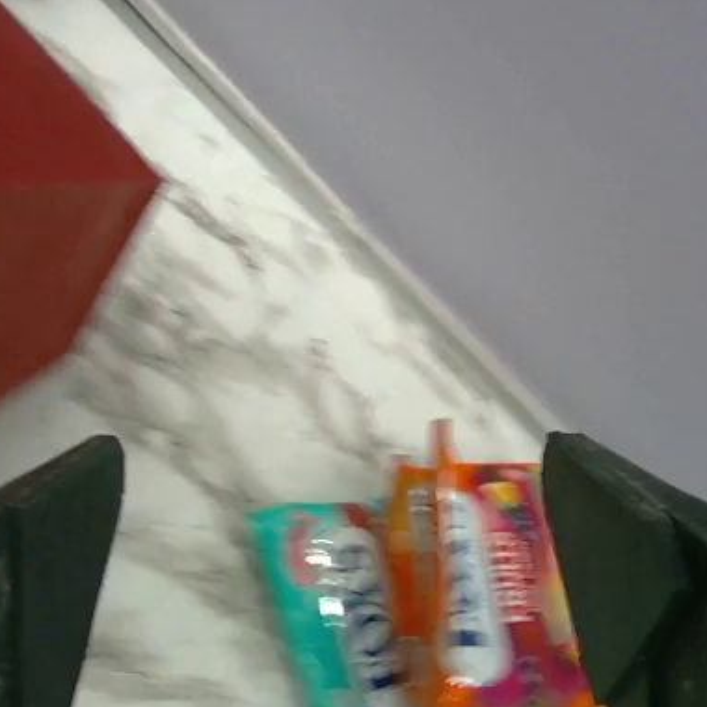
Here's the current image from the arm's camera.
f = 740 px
[request] If the wrist camera were aimed at the orange packet at 484,605, which way should it pan to aim at the teal packet at 335,622, left or right?
[reply] left
[request] A bar sliding in from the left side of the image would reach which one last, the orange packet at 484,605 or the teal packet at 335,622?
[reply] the orange packet
